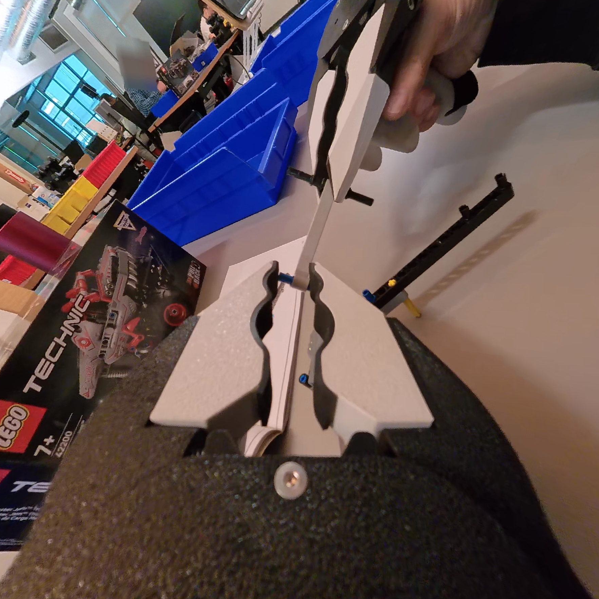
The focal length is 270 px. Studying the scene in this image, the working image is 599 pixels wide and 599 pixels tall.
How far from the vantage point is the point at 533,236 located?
17.7 centimetres

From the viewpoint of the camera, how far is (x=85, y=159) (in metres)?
3.597

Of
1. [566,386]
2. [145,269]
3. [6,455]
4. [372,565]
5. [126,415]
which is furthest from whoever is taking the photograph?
[145,269]

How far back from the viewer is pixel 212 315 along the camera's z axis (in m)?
0.096

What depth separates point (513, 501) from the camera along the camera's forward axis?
0.173 ft

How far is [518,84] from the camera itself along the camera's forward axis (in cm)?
24.8

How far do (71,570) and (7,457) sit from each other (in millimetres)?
229

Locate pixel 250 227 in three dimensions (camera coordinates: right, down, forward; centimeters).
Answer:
(-7.4, -10.6, 39.4)

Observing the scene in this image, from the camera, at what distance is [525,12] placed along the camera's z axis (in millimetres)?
171

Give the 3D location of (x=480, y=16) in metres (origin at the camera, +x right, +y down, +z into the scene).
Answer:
(0.113, -0.178, 0.170)

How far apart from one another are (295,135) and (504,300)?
0.437m

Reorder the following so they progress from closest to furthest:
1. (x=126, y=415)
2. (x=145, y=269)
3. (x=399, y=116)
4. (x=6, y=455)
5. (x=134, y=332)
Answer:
(x=126, y=415) → (x=399, y=116) → (x=6, y=455) → (x=134, y=332) → (x=145, y=269)

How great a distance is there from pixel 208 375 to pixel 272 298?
2.23 inches

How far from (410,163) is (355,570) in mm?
311

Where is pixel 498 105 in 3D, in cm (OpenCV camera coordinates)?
(18.0, -17.7, 24.8)

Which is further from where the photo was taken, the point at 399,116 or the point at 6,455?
the point at 6,455

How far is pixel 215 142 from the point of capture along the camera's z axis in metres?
0.516

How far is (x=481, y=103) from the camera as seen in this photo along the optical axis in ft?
0.861

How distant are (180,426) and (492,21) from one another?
290 millimetres

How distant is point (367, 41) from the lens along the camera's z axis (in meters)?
0.150

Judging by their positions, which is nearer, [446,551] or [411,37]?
[446,551]

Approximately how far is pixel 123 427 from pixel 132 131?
17.648ft

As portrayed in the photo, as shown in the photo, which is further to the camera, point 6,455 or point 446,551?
point 6,455
